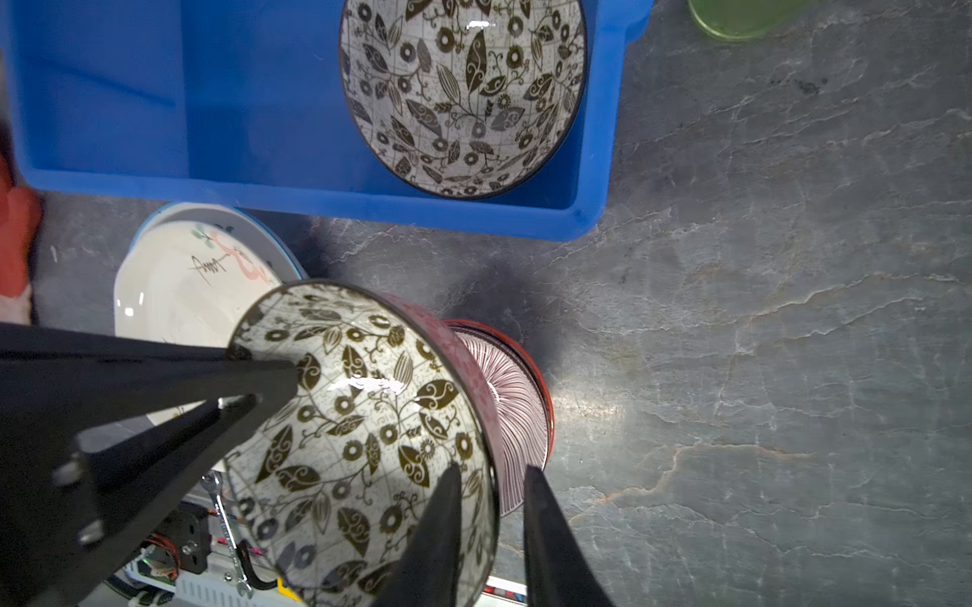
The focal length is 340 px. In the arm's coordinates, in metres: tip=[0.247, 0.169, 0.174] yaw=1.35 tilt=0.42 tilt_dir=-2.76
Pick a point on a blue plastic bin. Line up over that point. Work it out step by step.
Blue plastic bin: pixel (105, 94)
Going straight down, the gripper lands at: (487, 487)
Error right in the image ≈ -0.314 m
Error up in the image ≈ 0.164 m
Image right, in the arm's axes = (cos(yaw), sin(yaw)) = (cos(1.35), sin(1.35)) = (0.219, 0.976)
Image up, in the arm's axes = (-sin(yaw), cos(yaw)) = (-0.976, 0.219)
Move = error right · image right + error up · image up = -0.314 · (0.219, 0.976) + 0.164 · (-0.976, 0.219) = (-0.229, -0.271) m
Goal = tip + move = (0.247, 0.169) + (-0.229, -0.271) = (0.018, -0.102) m
Length of the move = √((-0.229)² + (-0.271)²) = 0.355 m
Already lined up (within 0.02 m)? 0.355 ≥ 0.02, so no
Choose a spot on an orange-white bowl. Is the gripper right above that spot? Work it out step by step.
Orange-white bowl: pixel (517, 416)
Going straight down, the gripper lands at: (487, 487)
Error right in the image ≈ -0.007 m (measured in the arm's xy plane; from this camera angle, the point appears right of the landing spot)
Error up in the image ≈ -0.027 m (measured in the arm's xy plane; from this camera angle, the point appears above the landing spot)
Image right, in the arm's axes = (cos(yaw), sin(yaw)) = (cos(1.35), sin(1.35)) = (0.219, 0.976)
Image up, in the arm's axes = (-sin(yaw), cos(yaw)) = (-0.976, 0.219)
Move = error right · image right + error up · image up = -0.007 · (0.219, 0.976) + (-0.027) · (-0.976, 0.219) = (0.025, -0.013) m
Goal = tip + move = (0.247, 0.169) + (0.025, -0.013) = (0.272, 0.156) m
Length of the move = √(0.025² + (-0.013)²) = 0.028 m
Lined up (within 0.02 m)? 0.028 ≥ 0.02, so no
